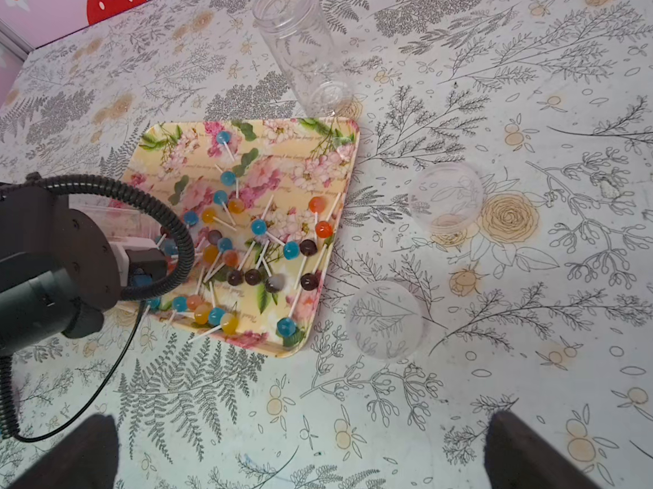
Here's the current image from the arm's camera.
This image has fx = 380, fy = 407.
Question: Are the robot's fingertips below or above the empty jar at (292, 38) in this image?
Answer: below

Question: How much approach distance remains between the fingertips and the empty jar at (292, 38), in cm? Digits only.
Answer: 28.3

